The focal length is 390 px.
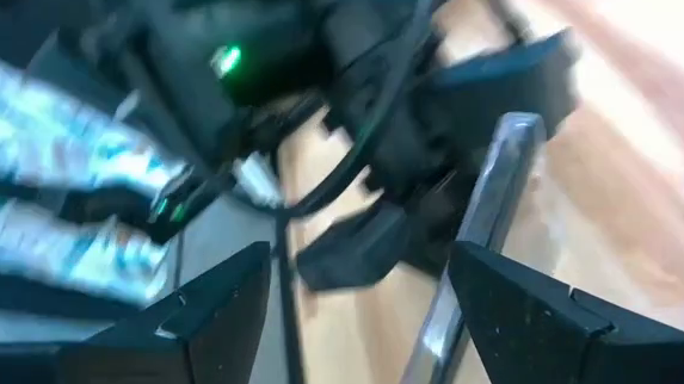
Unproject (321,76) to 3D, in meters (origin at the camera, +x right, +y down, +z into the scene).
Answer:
(-0.009, -0.053, 0.180)

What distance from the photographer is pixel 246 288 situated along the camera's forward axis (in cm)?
8.3

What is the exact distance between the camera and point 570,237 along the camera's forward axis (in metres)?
0.233

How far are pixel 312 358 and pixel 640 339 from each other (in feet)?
0.983

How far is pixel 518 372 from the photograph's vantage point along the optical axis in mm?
82

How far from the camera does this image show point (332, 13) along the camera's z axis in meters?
0.175

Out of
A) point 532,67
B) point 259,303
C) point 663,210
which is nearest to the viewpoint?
point 259,303

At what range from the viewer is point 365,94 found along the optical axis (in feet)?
0.571

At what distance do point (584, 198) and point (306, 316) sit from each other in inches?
9.35

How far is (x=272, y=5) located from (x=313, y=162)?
29.1 cm

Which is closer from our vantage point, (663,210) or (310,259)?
(310,259)

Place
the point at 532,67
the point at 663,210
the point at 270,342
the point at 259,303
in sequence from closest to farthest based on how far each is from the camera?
the point at 259,303, the point at 532,67, the point at 663,210, the point at 270,342

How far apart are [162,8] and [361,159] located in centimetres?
8.9

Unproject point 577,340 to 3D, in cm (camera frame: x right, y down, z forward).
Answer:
(4.0, 2.5, 6.6)

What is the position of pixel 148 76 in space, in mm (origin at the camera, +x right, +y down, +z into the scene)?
(-68, -41, 137)

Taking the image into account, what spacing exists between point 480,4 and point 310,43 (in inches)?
10.58

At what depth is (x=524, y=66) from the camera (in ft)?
0.468

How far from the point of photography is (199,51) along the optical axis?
0.138 m

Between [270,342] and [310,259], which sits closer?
[310,259]

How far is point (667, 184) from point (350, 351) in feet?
0.761

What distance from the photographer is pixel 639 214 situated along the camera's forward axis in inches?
8.46

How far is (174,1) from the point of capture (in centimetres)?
13.1

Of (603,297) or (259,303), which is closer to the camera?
(259,303)
